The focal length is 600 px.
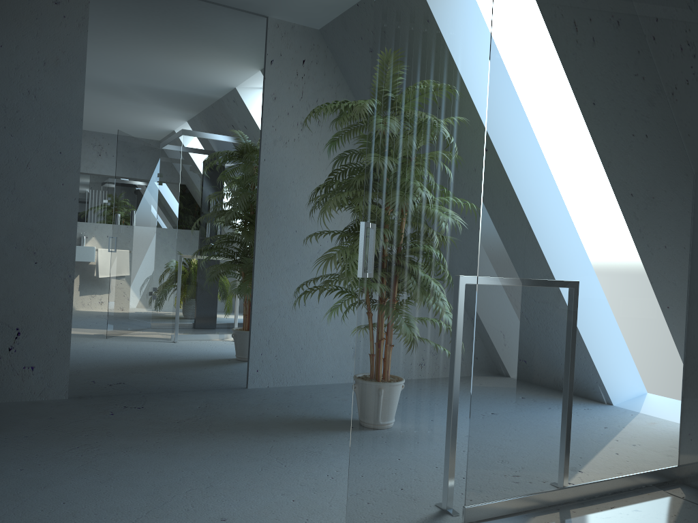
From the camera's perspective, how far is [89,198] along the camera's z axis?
11.7 feet

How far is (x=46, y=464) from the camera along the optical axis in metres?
2.46

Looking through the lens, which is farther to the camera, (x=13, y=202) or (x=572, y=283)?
(x=13, y=202)

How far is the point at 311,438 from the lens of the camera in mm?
2999

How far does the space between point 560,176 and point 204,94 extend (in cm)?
295

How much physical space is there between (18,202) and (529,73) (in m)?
2.97

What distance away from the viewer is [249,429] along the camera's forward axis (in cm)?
310

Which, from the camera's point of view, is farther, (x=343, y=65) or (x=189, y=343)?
(x=343, y=65)

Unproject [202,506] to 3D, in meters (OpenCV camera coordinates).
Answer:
(-0.51, 0.86, 2.12)

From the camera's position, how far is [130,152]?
3.66 m

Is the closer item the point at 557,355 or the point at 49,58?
the point at 557,355

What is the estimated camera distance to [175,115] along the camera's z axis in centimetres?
379

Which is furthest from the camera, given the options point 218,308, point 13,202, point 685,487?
point 218,308

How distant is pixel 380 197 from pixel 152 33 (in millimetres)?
2725

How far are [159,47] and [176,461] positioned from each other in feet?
8.20

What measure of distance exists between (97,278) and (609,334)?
9.98 ft

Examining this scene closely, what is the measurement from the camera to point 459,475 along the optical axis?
1529mm

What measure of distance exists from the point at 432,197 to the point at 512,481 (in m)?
0.74

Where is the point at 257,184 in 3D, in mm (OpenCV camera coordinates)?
(-616, -515, 4062)

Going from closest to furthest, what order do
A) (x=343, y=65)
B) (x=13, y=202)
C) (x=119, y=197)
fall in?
(x=13, y=202)
(x=119, y=197)
(x=343, y=65)

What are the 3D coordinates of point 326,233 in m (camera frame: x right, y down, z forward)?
(-0.12, -0.14, 3.16)

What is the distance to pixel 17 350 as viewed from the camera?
11.1 feet

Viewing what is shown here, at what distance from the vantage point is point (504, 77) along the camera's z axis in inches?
59.1
